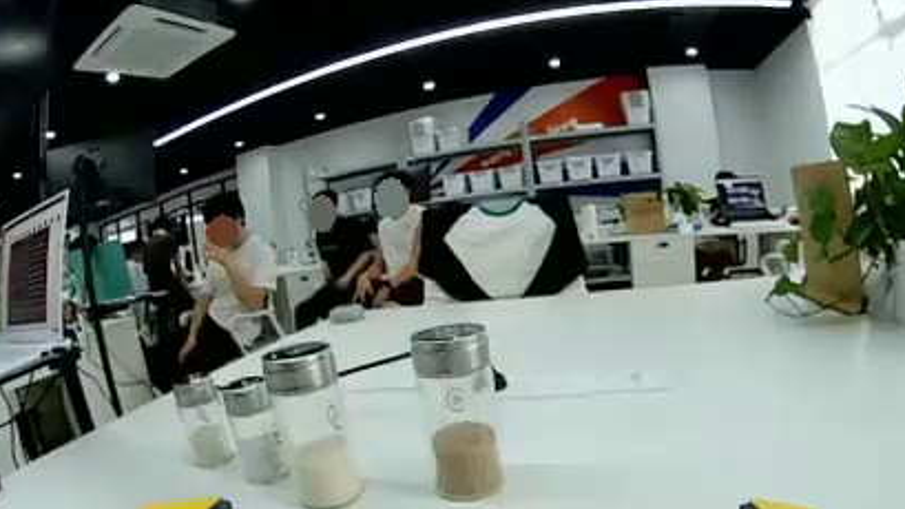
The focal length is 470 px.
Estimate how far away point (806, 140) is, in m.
3.431
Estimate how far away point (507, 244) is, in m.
1.318
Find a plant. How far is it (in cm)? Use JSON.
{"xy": [682, 198], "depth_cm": 291.1}
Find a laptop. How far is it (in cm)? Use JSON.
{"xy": [737, 193], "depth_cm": 277.7}
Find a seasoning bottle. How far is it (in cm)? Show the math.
Pixel: (452, 364)
Edges: (427, 417), (497, 406)
Apparent size = sqrt((497 - 427)^2 + (417 - 406)^2) = 71 px
Physical size ≈ 4.9 cm
Distance = focal length * physical size / apparent size = 470 * 4.9 / 71 = 32.4 cm
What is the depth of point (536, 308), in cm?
98.1
